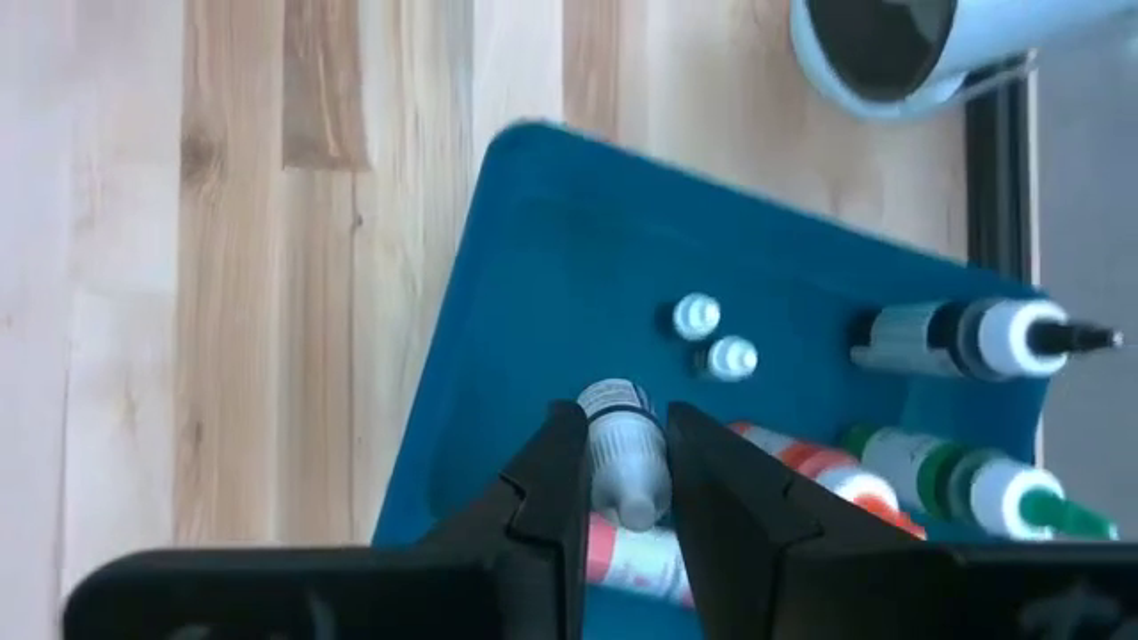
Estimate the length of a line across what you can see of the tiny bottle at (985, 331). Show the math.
Physical size ≈ 3.1 cm
Endpoints: (985, 299), (985, 379)
Size in the image = 379 − 299 = 80 px
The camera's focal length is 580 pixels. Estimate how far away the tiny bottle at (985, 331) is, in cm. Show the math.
Distance from the camera = focal length × physical size ÷ size in the image = 580 × 3.1 ÷ 80 = 22.5 cm
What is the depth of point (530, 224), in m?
0.28
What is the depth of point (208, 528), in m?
0.26
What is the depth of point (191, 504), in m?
0.26
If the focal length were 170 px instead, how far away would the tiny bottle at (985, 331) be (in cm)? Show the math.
Distance from the camera = focal length × physical size ÷ size in the image = 170 × 3.1 ÷ 80 = 6.6 cm
